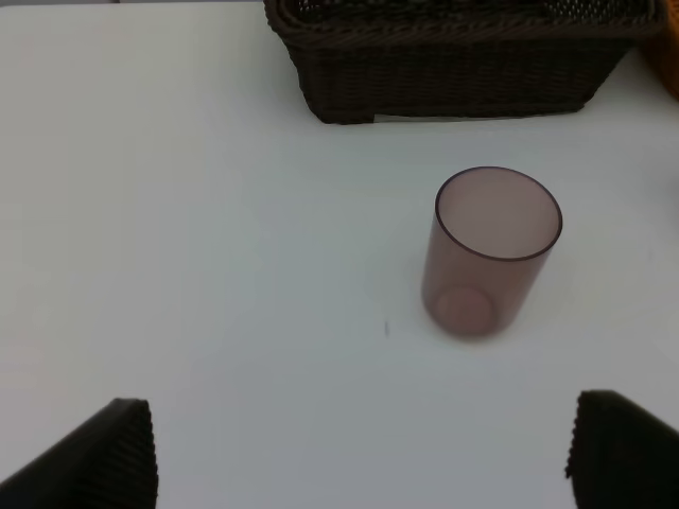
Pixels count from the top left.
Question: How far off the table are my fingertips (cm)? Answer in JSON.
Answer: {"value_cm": 23.8}

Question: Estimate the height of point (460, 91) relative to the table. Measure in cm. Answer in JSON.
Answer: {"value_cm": 3.3}

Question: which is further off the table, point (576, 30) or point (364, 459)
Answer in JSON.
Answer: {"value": "point (576, 30)"}

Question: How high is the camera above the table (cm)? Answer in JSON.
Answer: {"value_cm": 35.4}

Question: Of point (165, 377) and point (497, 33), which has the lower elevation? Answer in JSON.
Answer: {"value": "point (165, 377)"}

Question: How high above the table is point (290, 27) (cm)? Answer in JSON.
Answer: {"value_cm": 8.8}

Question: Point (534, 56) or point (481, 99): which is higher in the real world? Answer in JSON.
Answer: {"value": "point (534, 56)"}

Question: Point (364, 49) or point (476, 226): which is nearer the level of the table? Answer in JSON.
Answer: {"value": "point (476, 226)"}

